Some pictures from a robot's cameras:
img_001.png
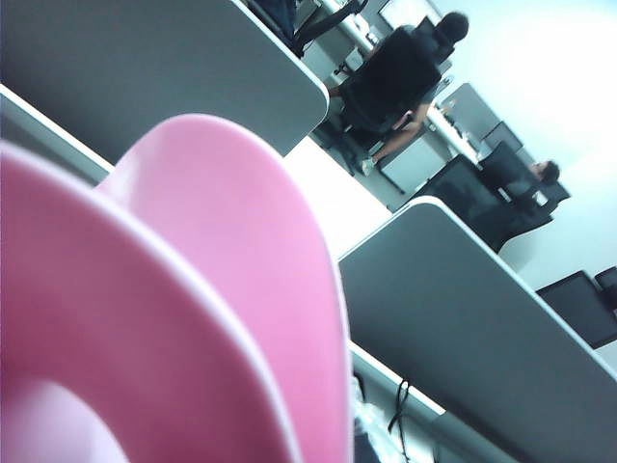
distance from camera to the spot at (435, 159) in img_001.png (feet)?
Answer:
13.5
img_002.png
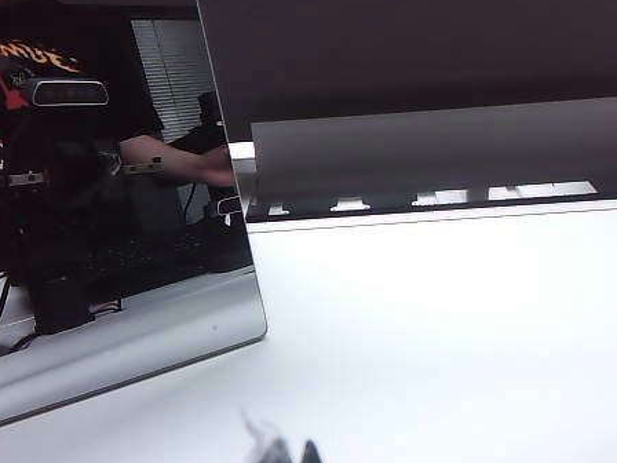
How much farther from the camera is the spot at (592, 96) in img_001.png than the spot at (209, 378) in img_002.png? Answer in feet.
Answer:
10.8
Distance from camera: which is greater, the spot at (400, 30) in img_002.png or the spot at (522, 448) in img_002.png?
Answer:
spot at (400, 30) in img_002.png
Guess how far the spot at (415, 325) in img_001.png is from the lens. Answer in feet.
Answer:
2.7
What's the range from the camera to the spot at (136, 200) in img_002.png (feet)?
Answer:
1.1
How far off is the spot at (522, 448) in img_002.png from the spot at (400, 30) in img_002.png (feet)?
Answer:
1.3
